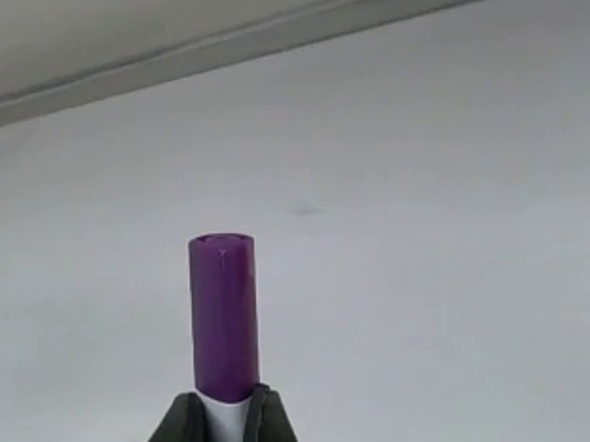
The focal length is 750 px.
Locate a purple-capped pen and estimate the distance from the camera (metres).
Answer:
[222, 315], 0.128 metres

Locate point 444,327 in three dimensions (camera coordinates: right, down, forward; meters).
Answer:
(0.085, 0.061, 0.429)

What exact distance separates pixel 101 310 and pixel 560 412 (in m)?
0.334

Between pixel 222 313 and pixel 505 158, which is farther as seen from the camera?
pixel 505 158

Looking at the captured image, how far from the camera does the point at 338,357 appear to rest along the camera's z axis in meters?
0.456

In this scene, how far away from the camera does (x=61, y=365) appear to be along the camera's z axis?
22.25 inches

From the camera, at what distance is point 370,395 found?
1.441ft

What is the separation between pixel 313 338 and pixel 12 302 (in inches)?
11.20

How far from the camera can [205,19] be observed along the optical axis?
0.551 meters

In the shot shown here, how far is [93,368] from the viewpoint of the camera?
54.9cm

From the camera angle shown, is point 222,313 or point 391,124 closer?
point 222,313

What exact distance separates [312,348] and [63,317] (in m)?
0.222

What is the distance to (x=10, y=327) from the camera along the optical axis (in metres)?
0.603

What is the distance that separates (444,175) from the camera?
452 millimetres

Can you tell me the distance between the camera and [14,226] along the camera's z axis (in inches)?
24.71

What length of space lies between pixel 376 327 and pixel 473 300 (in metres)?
0.060

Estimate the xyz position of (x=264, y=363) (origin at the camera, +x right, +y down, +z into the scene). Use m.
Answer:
(-0.020, 0.092, 0.479)

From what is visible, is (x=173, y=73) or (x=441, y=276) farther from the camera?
(x=173, y=73)
